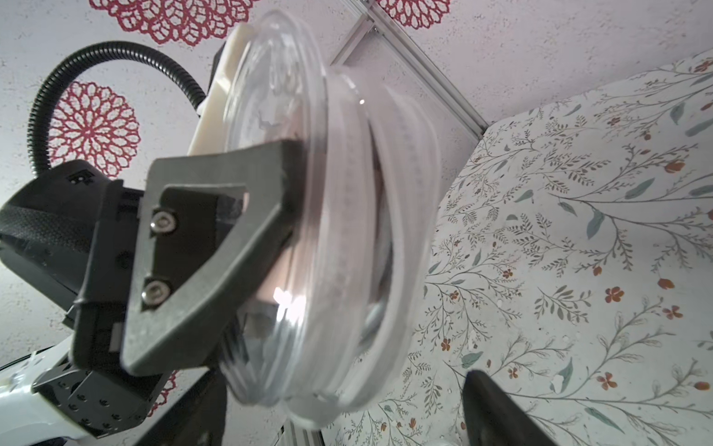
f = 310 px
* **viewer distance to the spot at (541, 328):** 35.4 cm
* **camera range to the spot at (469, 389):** 9.4 cm
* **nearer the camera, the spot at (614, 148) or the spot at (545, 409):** the spot at (545, 409)
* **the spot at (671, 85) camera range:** 40.3 cm
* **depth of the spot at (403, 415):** 43.7 cm
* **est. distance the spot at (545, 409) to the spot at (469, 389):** 28.5 cm
